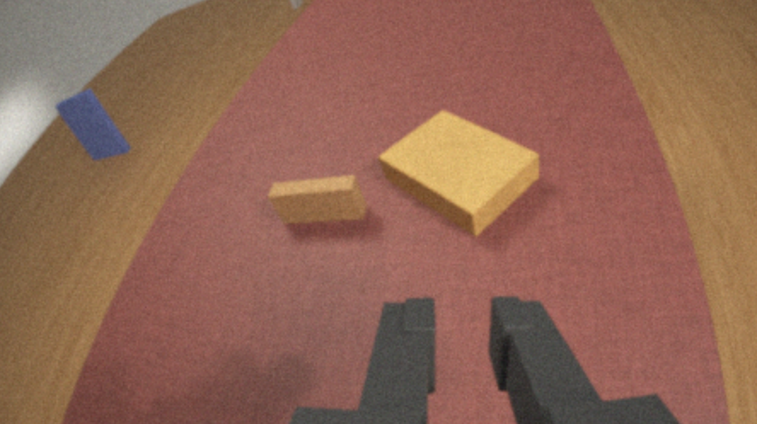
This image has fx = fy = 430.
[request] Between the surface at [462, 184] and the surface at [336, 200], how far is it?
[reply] 0.10 m.
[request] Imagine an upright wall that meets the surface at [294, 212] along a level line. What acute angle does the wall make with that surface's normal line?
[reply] 90°.
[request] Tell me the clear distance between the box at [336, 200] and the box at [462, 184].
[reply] 0.03 m.
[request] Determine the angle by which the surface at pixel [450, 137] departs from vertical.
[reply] 90°.
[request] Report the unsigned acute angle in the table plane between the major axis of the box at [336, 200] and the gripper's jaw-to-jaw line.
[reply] 5°.
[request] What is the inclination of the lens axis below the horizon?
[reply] 45°.
